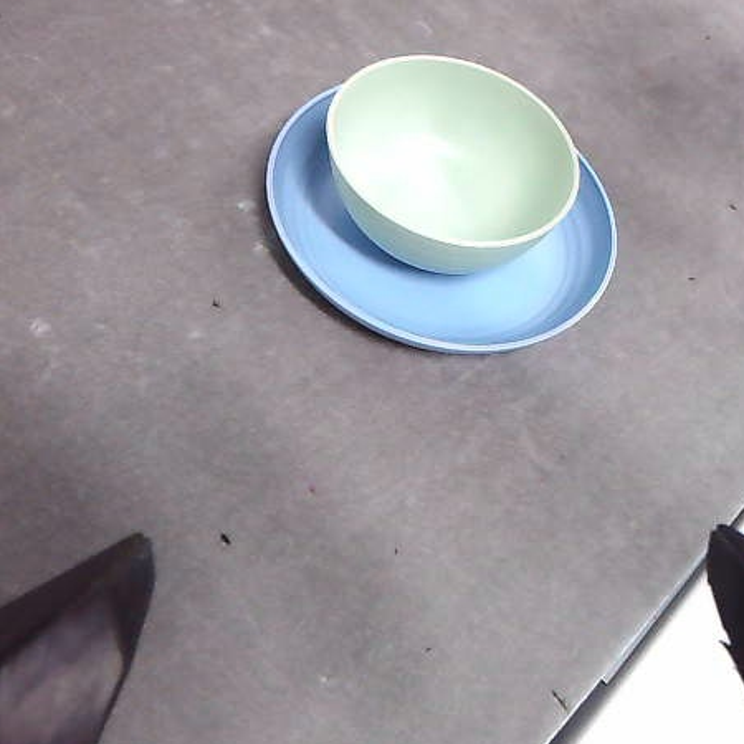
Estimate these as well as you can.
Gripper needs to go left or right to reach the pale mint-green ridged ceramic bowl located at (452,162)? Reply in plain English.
For the pale mint-green ridged ceramic bowl located at (452,162), it's right.
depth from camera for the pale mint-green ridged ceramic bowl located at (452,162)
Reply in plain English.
It's about 46.1 cm away.
